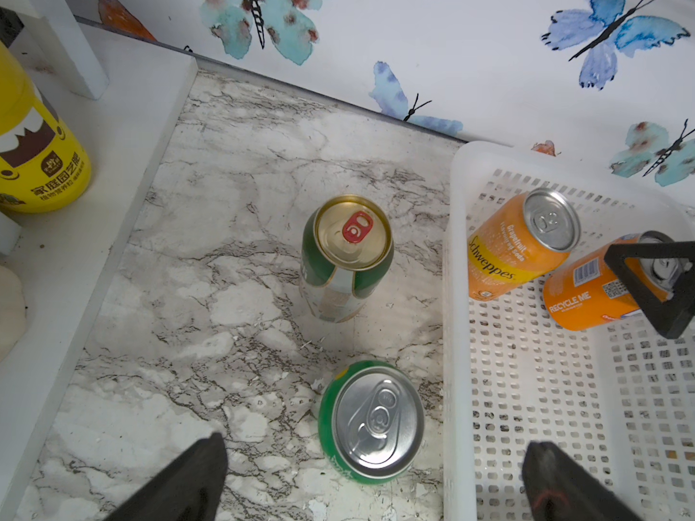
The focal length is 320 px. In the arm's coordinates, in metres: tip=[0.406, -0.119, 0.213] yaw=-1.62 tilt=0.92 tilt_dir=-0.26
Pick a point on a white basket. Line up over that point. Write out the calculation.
White basket: at (457, 328)
Where the gripper would land: (332, 444)
Gap right in the picture: about 0.083 m
Gap up in the picture: about 0.065 m
Picture right, in the arm's axes = (cos(yaw), sin(yaw)) = (cos(-1.62), sin(-1.62)) = (-0.049, -0.999)
Picture up, in the arm's axes = (-sin(yaw), cos(yaw)) = (0.999, -0.049)
Move = gap right * picture right + gap up * picture up = 0.083 * (-0.049, -0.999) + 0.065 * (0.999, -0.049) = (0.061, -0.086) m
Target = tip + move = (0.406, -0.119) + (0.061, -0.086) = (0.467, -0.205) m
Distance to move = sqrt(0.061^2 + (-0.086)^2) = 0.105 m
Already lined up (within 0.02 m)? 0.105 >= 0.02, so no
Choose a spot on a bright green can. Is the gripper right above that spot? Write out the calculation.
Bright green can: at (372, 423)
Where the gripper would land: (332, 444)
Gap right in the picture: about 0.022 m
Gap up in the picture: about 0.009 m
Picture right, in the arm's axes = (cos(yaw), sin(yaw)) = (cos(-1.62), sin(-1.62)) = (-0.049, -0.999)
Picture up, in the arm's axes = (-sin(yaw), cos(yaw)) = (0.999, -0.049)
Move = gap right * picture right + gap up * picture up = 0.022 * (-0.049, -0.999) + 0.009 * (0.999, -0.049) = (0.008, -0.022) m
Target = tip + move = (0.406, -0.119) + (0.008, -0.022) = (0.414, -0.141) m
Distance to move = sqrt(0.008^2 + (-0.022)^2) = 0.023 m
Lined up (within 0.02 m)? 0.023 >= 0.02, so no
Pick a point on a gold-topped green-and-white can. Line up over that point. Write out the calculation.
Gold-topped green-and-white can: at (347, 258)
Where the gripper would land: (332, 444)
Gap right in the picture: about 0.004 m
Gap up in the picture: about 0.100 m
Picture right, in the arm's axes = (cos(yaw), sin(yaw)) = (cos(-1.62), sin(-1.62)) = (-0.049, -0.999)
Picture up, in the arm's axes = (-sin(yaw), cos(yaw)) = (0.999, -0.049)
Move = gap right * picture right + gap up * picture up = 0.004 * (-0.049, -0.999) + 0.100 * (0.999, -0.049) = (0.100, -0.009) m
Target = tip + move = (0.406, -0.119) + (0.100, -0.009) = (0.506, -0.128) m
Distance to move = sqrt(0.100^2 + (-0.009)^2) = 0.100 m
Already lined up (within 0.02 m)? 0.100 >= 0.02, so no
